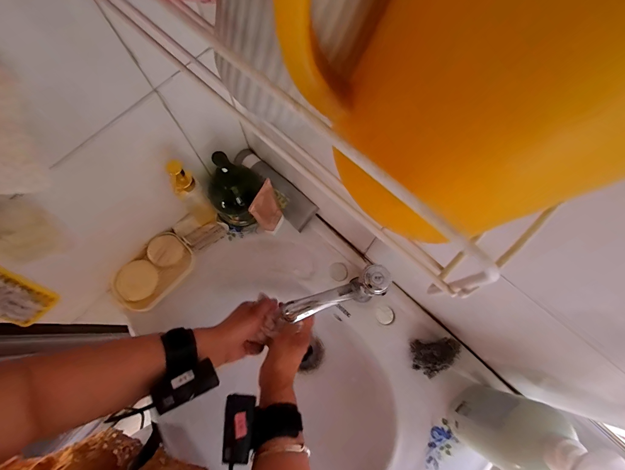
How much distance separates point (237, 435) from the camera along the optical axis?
34.9 centimetres

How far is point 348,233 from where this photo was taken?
0.51 meters

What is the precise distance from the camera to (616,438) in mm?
711

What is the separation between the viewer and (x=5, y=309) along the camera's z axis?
22.8cm

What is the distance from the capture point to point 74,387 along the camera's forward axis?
31.8 cm

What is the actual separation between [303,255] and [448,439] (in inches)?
14.12

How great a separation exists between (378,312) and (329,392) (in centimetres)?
16.2

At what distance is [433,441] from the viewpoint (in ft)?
1.51

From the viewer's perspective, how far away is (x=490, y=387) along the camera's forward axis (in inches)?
18.02

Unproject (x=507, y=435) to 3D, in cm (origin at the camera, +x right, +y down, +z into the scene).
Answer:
(22.4, 23.1, 35.2)

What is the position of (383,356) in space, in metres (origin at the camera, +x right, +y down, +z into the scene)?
(0.118, 0.199, 0.504)

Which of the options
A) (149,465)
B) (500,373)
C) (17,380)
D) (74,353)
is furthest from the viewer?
(500,373)

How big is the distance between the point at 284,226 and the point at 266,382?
0.25 m

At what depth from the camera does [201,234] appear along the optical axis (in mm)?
540

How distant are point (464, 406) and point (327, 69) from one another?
19.77 inches

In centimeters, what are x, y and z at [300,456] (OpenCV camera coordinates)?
(-1.4, 25.7, 35.6)

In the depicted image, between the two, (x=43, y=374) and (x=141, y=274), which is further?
(x=141, y=274)

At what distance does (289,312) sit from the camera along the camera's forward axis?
40.8 centimetres

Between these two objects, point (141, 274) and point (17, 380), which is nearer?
point (17, 380)

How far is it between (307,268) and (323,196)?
0.419 feet

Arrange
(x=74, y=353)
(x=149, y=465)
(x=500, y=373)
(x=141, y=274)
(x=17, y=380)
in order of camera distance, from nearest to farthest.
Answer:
(x=17, y=380)
(x=74, y=353)
(x=149, y=465)
(x=500, y=373)
(x=141, y=274)

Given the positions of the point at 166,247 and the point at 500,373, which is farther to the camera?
the point at 166,247

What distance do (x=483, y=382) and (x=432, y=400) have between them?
0.268ft
